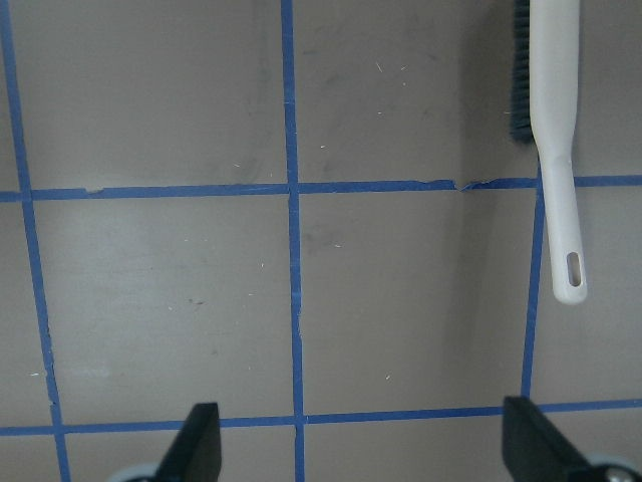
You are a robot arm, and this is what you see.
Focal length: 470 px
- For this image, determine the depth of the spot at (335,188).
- roughly 43.5cm
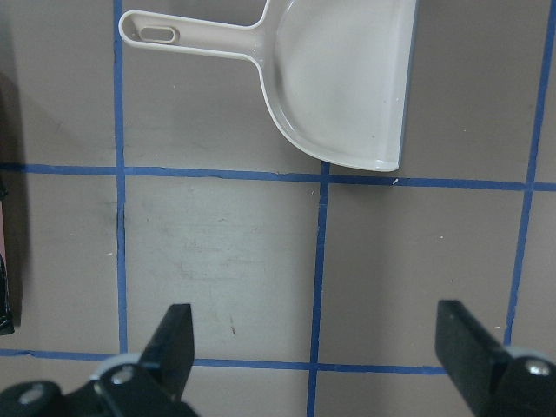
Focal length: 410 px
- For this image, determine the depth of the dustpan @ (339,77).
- roughly 45.2cm
